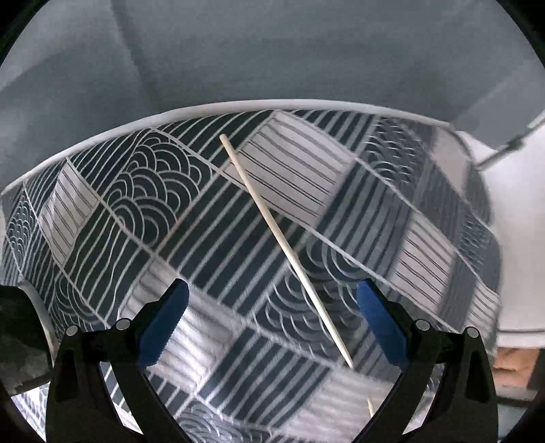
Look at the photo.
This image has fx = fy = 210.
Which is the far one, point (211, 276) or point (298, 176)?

point (298, 176)

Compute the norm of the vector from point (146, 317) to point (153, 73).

14.6 cm

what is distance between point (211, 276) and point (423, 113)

26.7 cm

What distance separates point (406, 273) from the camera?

13.5 cm

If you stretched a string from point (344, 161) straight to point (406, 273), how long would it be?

10.0 cm

